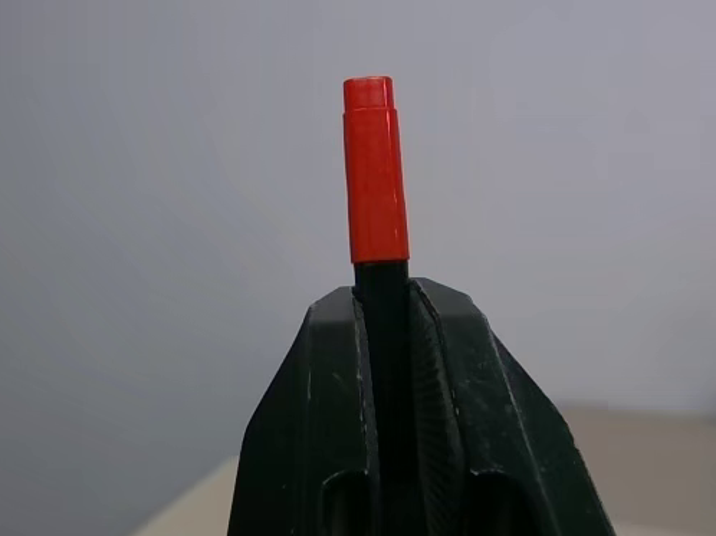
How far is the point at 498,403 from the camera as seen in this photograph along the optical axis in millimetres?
65

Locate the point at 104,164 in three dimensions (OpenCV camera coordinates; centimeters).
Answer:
(-33.8, -13.8, 73.7)

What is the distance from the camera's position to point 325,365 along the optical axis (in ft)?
0.23

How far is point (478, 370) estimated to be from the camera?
0.07 meters

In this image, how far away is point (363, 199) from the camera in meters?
0.10

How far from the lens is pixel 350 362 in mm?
71

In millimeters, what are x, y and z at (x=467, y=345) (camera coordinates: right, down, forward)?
(14, 10, 73)

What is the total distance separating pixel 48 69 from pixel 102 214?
0.683 feet

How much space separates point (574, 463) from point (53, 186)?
2.759 ft

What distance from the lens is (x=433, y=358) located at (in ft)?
0.24

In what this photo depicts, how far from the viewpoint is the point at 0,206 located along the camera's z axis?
2.599 feet

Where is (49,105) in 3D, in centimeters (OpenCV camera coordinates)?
(-41.7, -22.0, 73.9)

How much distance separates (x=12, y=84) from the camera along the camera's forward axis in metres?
0.75

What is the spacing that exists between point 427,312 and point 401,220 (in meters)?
0.02

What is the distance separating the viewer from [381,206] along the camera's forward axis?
0.315 feet

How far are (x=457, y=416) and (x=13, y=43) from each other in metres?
0.89
